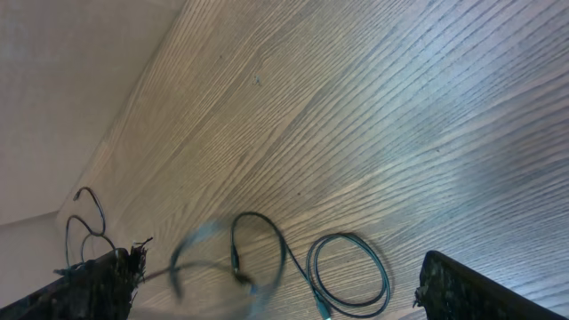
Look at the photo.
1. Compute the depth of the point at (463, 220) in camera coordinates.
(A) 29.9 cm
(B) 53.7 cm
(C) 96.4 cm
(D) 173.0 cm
(A) 29.9 cm
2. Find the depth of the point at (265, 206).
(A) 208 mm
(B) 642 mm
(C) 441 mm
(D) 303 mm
(C) 441 mm
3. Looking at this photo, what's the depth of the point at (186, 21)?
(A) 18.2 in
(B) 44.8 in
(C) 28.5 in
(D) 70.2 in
(A) 18.2 in
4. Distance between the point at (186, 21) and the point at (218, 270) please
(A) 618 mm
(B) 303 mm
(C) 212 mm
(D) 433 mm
(D) 433 mm
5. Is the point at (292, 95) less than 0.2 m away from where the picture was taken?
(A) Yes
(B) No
(B) No
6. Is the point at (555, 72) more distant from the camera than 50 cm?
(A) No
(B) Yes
(A) No
